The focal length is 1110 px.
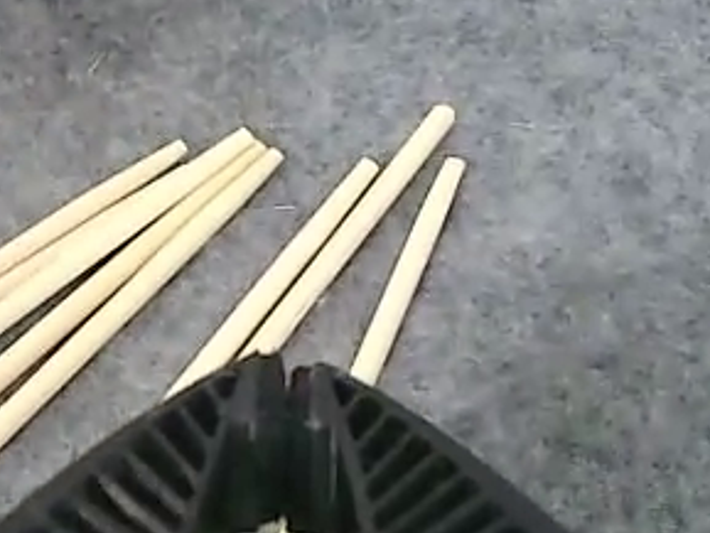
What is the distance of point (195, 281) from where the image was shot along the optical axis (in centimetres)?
23.5

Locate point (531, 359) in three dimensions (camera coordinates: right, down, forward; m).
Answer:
(0.034, 0.018, 0.218)

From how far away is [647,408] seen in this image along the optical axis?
0.694ft

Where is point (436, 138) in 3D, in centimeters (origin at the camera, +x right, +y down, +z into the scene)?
(1.7, -2.8, 23.9)

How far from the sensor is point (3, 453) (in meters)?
0.225

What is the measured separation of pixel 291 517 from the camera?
12.6 centimetres

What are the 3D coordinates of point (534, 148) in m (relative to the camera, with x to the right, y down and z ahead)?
(0.038, -0.025, 0.237)

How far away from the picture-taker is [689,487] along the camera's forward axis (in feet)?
0.672

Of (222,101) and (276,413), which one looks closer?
(276,413)

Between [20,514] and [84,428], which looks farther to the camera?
[84,428]

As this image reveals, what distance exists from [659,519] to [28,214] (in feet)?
0.476

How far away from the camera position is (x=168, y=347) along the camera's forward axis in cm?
22.9

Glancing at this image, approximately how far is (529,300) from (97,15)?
126mm

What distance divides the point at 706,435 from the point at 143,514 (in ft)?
0.435

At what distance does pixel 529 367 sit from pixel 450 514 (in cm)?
11.5

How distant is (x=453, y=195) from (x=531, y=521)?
0.137 m

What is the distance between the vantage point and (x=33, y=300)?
9.29 inches

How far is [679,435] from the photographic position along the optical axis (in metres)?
0.209

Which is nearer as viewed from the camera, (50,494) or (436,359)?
(50,494)

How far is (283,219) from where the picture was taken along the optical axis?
238 millimetres
